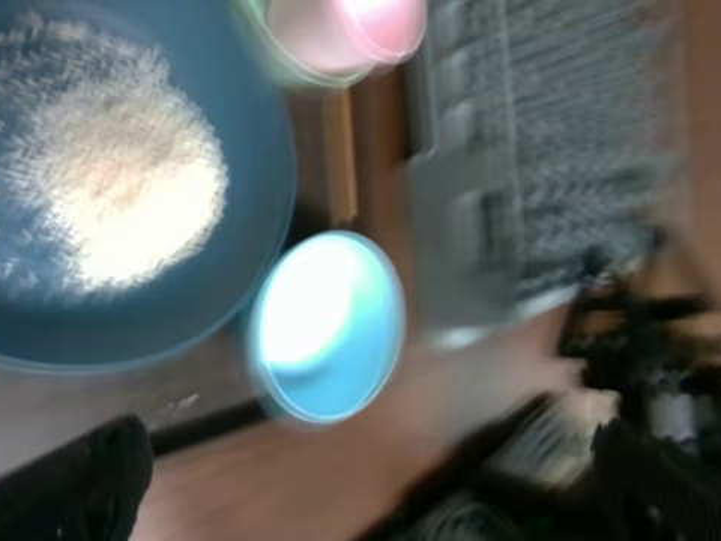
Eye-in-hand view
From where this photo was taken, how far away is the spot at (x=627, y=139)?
0.676 m

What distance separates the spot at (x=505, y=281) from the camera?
0.388 m

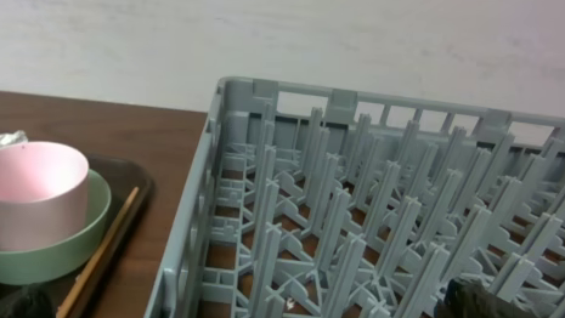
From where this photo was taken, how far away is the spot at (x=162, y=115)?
0.570 m

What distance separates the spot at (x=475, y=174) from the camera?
0.436 m

